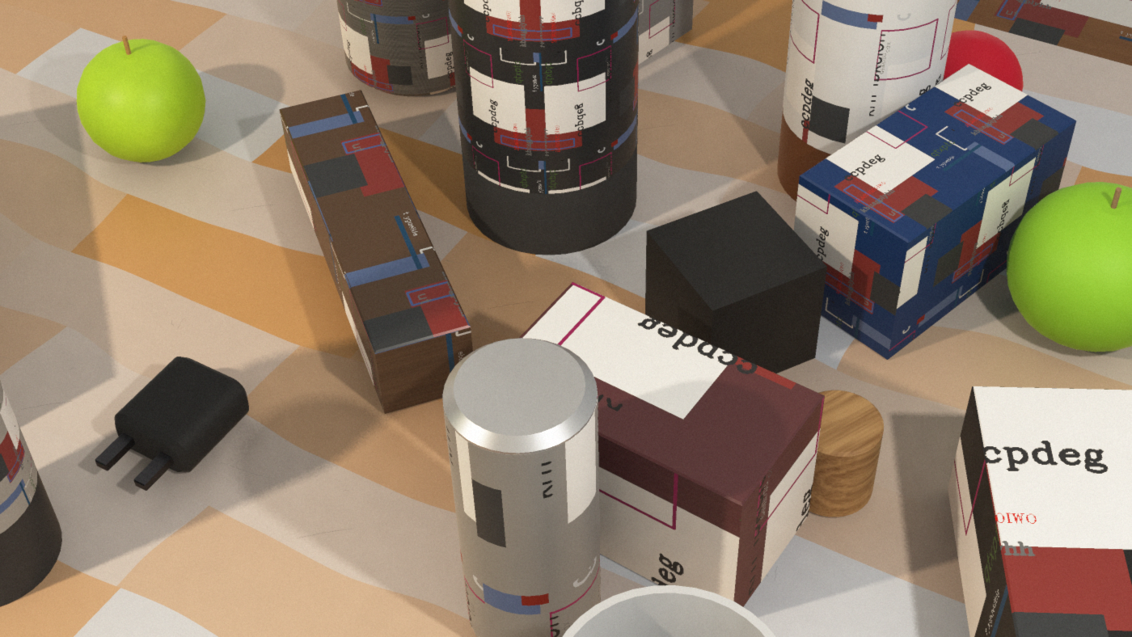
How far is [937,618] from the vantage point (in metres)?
0.618

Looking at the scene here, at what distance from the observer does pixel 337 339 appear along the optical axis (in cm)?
73.6

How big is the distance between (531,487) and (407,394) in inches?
7.14

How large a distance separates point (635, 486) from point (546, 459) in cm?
8.7

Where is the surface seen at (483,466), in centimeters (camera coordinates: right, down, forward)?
(-2.8, 5.0, 52.4)

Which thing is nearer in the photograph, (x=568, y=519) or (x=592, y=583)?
(x=568, y=519)

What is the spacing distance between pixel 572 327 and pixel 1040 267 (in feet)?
0.703

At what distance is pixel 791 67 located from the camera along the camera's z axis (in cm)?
75.7

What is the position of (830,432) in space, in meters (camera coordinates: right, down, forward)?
(0.108, 0.046, 0.633)

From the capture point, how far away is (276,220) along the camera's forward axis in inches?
31.40

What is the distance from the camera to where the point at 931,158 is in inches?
27.72

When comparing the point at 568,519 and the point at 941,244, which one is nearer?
the point at 568,519

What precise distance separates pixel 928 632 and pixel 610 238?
0.264m

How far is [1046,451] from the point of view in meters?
0.592

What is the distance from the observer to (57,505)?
669mm

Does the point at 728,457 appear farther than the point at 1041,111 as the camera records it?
No

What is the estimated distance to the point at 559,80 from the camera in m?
0.699
